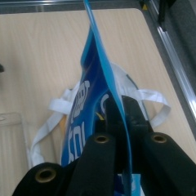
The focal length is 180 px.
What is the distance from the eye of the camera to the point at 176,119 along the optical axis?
19.02 inches

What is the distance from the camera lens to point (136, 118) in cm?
8.4

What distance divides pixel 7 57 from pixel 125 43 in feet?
1.061

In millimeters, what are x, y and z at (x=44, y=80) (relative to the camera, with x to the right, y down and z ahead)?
(-132, -44, 444)

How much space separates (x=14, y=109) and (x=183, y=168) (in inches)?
16.36

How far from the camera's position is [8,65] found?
0.438 m

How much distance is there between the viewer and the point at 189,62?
1.347 metres

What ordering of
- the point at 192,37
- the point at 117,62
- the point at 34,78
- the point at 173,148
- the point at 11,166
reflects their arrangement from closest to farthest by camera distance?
the point at 173,148 < the point at 11,166 < the point at 34,78 < the point at 117,62 < the point at 192,37

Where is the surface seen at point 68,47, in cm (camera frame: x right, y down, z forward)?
(-8.1, -14.0, 48.7)

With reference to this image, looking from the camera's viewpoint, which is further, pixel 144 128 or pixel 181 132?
pixel 181 132

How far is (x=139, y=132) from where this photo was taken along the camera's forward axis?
7.8 cm

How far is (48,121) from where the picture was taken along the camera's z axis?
0.405m

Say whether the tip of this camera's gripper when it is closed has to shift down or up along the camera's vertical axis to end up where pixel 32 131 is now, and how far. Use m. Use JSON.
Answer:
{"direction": "down", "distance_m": 0.069}

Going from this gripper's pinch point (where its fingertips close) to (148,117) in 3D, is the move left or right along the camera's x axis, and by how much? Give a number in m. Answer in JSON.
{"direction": "right", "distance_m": 0.123}

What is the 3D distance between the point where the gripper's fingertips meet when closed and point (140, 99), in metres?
0.246

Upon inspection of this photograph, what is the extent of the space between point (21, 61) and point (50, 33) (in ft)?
0.366

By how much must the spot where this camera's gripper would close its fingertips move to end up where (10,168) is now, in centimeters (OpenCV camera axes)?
(-19.1, 13.9, 25.7)

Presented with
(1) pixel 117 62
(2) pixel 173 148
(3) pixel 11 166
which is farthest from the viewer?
(1) pixel 117 62

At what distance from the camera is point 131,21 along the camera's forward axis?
1.846 ft

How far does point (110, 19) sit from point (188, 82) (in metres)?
0.984

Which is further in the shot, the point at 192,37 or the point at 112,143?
the point at 192,37

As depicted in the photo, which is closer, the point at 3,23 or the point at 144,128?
the point at 144,128

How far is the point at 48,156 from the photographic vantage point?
389 mm

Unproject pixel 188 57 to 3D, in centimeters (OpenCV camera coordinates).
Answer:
(70.3, -31.5, 135.8)

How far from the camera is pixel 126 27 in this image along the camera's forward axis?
0.551 m

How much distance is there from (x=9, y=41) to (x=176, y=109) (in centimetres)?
48.1

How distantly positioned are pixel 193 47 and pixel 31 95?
1.398 m
